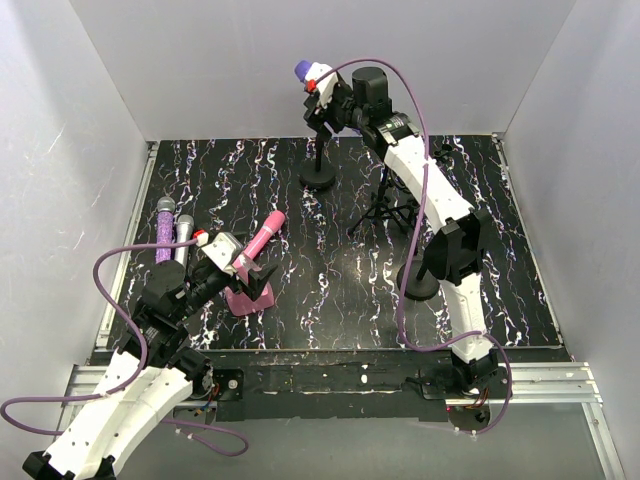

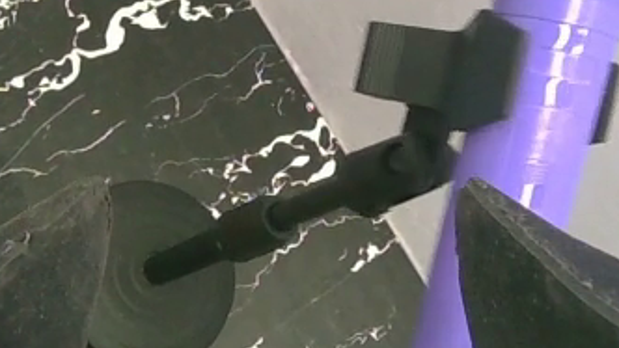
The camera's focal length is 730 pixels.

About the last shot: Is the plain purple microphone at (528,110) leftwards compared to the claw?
No.
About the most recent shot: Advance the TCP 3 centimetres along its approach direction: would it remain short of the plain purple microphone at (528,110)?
Yes.
